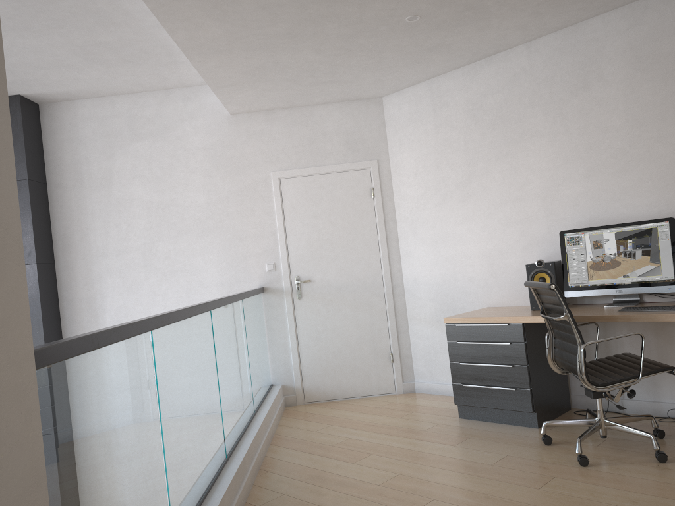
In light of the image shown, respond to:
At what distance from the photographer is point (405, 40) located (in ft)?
13.1

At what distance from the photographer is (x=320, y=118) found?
535 centimetres

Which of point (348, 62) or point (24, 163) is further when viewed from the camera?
point (24, 163)

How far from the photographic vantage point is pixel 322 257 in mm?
5318

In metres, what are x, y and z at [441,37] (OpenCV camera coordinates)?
(0.72, -1.48, 4.03)

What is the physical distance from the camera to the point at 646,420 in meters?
3.79

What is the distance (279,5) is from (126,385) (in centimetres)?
227

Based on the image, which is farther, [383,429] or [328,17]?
[383,429]

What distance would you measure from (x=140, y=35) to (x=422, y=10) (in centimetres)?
201

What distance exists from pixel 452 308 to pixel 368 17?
97.7 inches

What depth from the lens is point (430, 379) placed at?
5157mm

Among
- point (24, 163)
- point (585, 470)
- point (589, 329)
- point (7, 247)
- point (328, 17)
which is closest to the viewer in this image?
point (7, 247)

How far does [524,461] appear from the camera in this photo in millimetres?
3301

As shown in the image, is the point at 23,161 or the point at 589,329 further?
the point at 23,161

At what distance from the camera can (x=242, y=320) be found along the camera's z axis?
4.24 m

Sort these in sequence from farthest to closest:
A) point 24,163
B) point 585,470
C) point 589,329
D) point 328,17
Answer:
point 24,163 → point 589,329 → point 328,17 → point 585,470

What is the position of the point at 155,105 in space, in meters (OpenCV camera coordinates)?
(-1.67, -1.35, 5.37)

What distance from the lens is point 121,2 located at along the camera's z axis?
12.0 ft

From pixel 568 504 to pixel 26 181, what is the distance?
4.77 m

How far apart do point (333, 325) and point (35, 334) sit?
101 inches

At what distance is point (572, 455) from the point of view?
3.31m

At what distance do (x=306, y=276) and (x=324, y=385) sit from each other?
3.27ft

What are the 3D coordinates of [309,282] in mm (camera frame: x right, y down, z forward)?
(-255, 273, 5315)
